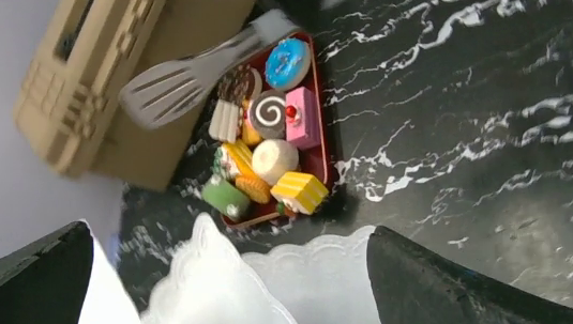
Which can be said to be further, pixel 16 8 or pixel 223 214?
pixel 16 8

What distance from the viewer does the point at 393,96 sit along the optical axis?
1.686 feet

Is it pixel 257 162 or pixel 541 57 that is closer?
pixel 541 57

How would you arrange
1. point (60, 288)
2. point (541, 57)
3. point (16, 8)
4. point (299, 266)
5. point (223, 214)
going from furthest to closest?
point (16, 8) → point (223, 214) → point (299, 266) → point (541, 57) → point (60, 288)

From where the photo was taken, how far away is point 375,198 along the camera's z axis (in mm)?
490

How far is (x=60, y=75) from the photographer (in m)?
0.594

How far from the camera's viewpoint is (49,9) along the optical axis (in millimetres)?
829

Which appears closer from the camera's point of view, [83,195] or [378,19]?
[378,19]

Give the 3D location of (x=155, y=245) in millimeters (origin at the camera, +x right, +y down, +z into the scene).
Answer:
(-207, 132, 711)

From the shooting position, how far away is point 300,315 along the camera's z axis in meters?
0.503

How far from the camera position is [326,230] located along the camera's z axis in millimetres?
516

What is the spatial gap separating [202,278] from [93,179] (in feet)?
1.575

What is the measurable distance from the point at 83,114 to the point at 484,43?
46.7 cm

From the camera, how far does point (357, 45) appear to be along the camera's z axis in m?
0.569

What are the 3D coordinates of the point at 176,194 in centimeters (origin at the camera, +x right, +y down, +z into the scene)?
(-17.5, 5.1, 71.7)

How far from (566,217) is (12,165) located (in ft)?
2.418

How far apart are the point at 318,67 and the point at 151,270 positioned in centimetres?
39.5

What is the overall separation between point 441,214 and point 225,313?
0.710 feet

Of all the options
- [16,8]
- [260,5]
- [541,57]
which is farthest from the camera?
[16,8]

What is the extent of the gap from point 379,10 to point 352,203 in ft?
0.765

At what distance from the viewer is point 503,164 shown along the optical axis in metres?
0.421

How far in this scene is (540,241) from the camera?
0.384 m

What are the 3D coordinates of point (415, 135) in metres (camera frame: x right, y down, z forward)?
(0.128, -0.026, 0.483)
